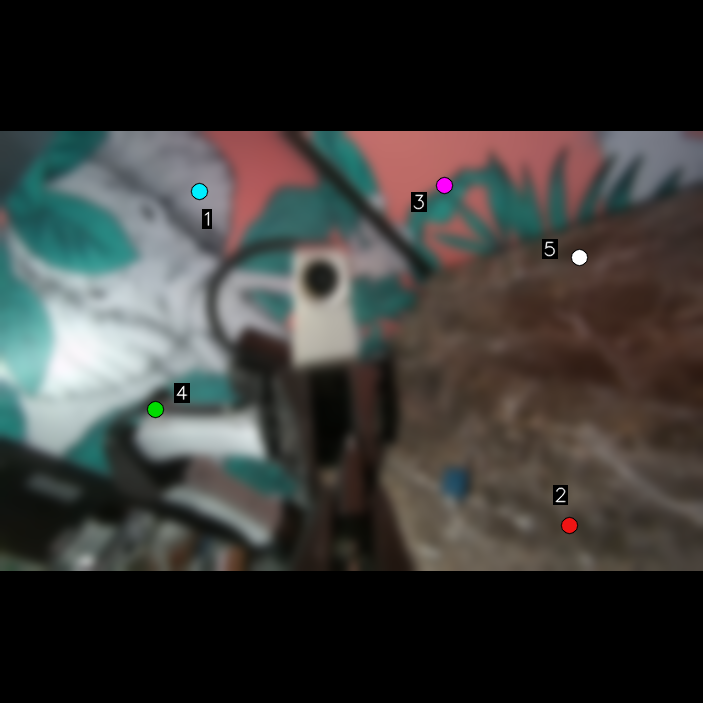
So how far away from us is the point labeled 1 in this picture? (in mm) 647 mm
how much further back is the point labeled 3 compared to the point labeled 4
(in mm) 248 mm
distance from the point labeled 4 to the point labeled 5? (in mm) 678 mm
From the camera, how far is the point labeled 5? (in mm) 403 mm
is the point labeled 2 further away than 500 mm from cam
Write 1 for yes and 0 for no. 0
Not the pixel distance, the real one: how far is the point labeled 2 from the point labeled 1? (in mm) 932 mm
